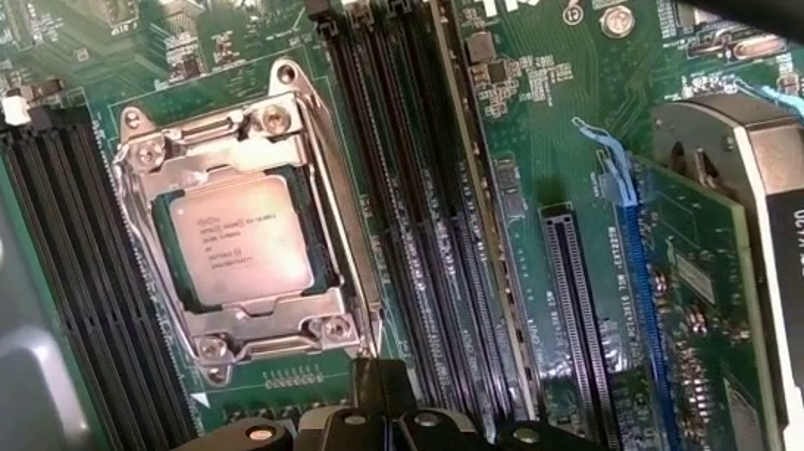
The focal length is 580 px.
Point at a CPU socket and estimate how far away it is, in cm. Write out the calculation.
Position in the image: (237, 197)
Endpoints: (211, 113), (285, 353)
Span in the image = sqrt((285 - 211)^2 + (353 - 113)^2) = 251 px
Actual span: about 8.3 cm
Depth = focal length * actual span / span in the image = 580 * 8.3 / 251 = 19.2 cm
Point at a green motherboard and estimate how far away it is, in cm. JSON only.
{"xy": [159, 6], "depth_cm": 18.3}
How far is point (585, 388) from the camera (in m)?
0.17
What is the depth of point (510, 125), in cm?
16.6
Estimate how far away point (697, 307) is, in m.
0.12
